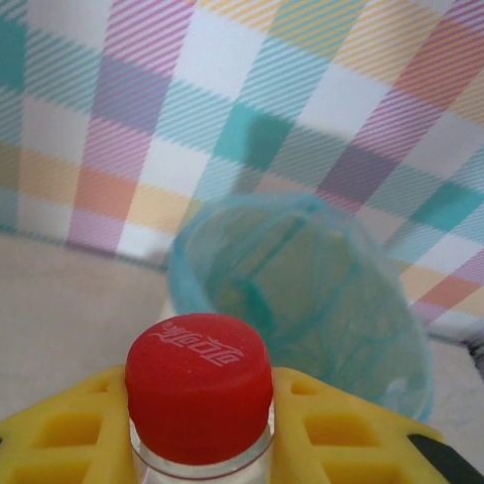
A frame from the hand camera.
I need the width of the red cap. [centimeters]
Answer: approx. 2.7 cm
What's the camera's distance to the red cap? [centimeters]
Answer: approx. 7.2 cm
